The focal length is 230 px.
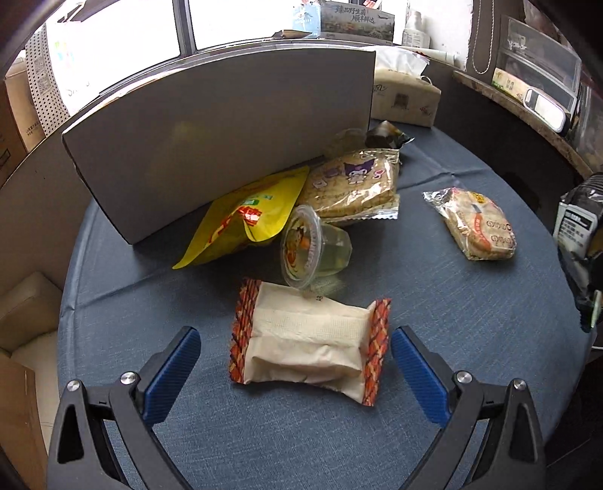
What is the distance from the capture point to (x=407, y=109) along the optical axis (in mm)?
277

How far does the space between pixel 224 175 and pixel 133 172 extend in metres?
0.080

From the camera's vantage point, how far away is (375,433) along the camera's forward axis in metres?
0.094

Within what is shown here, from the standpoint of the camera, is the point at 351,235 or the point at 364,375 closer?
the point at 364,375

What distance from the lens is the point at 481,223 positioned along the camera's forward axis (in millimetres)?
150

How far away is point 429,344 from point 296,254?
99mm

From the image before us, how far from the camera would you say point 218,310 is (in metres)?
0.139

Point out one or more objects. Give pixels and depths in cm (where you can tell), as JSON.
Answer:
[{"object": "jelly cup", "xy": [313, 245], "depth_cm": 12.0}, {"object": "yellow pouch", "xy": [245, 215], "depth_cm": 12.6}, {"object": "Kuromi biscuit pack", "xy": [352, 185], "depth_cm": 15.0}, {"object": "round cracker pack", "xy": [479, 224], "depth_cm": 15.0}, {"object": "cluttered shelf", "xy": [535, 91]}, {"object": "white box", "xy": [222, 136], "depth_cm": 15.7}]

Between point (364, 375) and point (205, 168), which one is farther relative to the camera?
point (205, 168)

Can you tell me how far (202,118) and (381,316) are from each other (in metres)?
0.177

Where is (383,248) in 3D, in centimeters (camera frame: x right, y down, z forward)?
(6.2, -0.9, 16.1)

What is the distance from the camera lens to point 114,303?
141 mm

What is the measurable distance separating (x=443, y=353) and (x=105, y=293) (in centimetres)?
25.7

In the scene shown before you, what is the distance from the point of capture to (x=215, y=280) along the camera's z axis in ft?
0.496

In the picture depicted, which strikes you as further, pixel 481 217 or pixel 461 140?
pixel 461 140

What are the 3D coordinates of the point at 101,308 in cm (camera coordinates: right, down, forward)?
(-16.3, 3.9, 13.8)

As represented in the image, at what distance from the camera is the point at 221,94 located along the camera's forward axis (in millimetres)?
129

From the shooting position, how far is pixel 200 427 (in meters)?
0.097
